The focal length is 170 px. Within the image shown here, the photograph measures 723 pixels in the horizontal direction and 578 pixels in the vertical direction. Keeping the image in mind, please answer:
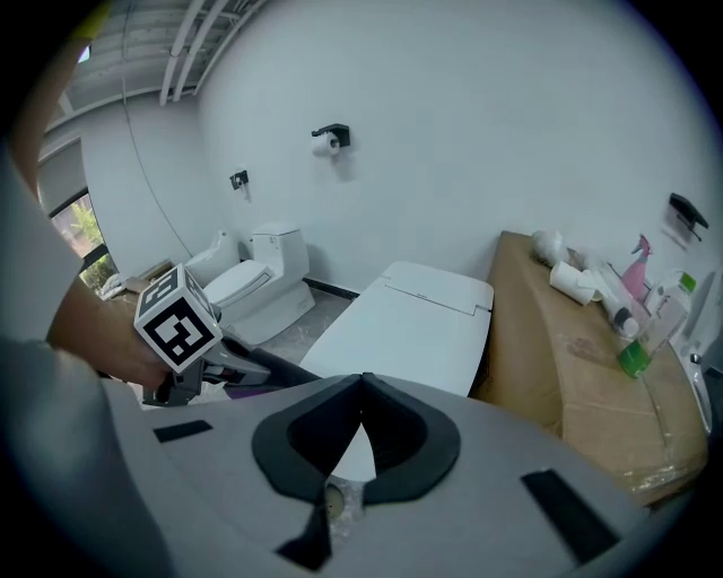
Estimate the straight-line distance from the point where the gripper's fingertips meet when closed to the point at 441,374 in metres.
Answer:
0.31

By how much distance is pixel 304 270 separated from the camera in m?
1.11

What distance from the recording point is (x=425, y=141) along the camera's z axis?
53.5 cm

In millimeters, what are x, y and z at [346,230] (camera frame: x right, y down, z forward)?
(-90, -361, 992)

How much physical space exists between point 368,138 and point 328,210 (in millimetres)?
469

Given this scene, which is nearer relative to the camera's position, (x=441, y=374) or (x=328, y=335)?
(x=441, y=374)

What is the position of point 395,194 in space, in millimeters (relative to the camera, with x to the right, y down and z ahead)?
(162, -449, 728)

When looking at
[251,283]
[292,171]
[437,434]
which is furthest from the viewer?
[292,171]

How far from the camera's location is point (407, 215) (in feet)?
2.48

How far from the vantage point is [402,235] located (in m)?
0.82

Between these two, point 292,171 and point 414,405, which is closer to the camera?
point 414,405

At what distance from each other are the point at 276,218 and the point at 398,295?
126.6 centimetres

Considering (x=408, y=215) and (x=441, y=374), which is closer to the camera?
(x=441, y=374)

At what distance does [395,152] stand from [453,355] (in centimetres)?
80.0

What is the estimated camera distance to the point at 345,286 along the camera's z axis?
1.27m

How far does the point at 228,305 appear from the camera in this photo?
2.441 ft

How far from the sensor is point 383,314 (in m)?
0.49

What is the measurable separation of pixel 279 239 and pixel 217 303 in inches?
18.57

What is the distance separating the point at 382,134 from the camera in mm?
596

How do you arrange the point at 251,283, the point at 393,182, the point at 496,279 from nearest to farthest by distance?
the point at 496,279, the point at 393,182, the point at 251,283

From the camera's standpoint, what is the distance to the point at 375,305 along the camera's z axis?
1.706 feet

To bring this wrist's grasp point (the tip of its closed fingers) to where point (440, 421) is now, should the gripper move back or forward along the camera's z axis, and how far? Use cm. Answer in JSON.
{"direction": "back", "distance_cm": 5.3}

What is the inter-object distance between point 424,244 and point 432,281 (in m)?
0.30

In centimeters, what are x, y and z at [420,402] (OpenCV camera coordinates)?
(2.8, 5.2, 6.9)

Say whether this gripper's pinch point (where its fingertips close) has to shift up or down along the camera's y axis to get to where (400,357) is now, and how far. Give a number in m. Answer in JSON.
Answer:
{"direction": "down", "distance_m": 0.102}

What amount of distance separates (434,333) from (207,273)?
7.016 ft

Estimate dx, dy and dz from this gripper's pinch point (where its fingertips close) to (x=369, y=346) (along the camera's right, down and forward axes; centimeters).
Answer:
(2.9, 8.4, 30.4)
